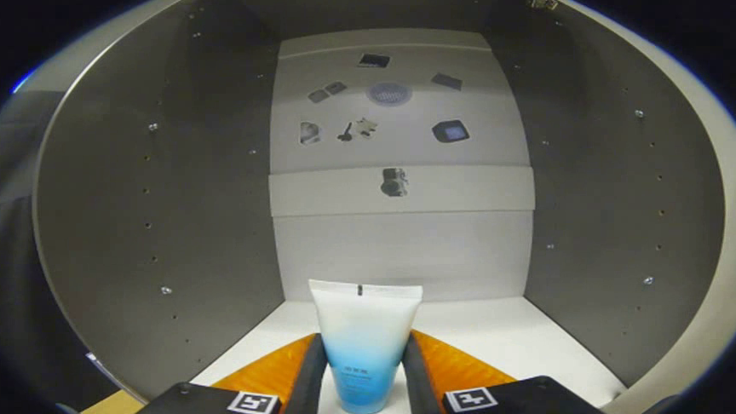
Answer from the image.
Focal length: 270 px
Looking at this photo, what's the depth of the spot at (543, 186)? (Unit: inches) Answer in JSON.
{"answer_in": 14.3}
Please report the distance between the lens and the spot at (205, 397). (Unit: inches) Answer in JSON.
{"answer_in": 2.3}
Camera distance of the pale back wall at (402, 238)? (Unit: inches) Answer in JSON.
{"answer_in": 17.0}
